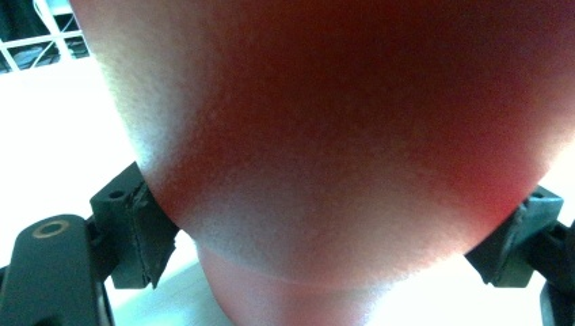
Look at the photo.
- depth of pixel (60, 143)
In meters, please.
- I'd estimate 0.211 meters.
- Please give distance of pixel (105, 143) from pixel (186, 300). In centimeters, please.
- Around 13.9 centimeters.
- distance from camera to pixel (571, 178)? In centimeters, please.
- 22.5 centimeters from the camera.
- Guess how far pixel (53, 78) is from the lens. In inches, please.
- About 10.8 inches from the camera.
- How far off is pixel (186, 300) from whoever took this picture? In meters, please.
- Around 0.140 meters.
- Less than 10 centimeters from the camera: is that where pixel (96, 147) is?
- No.
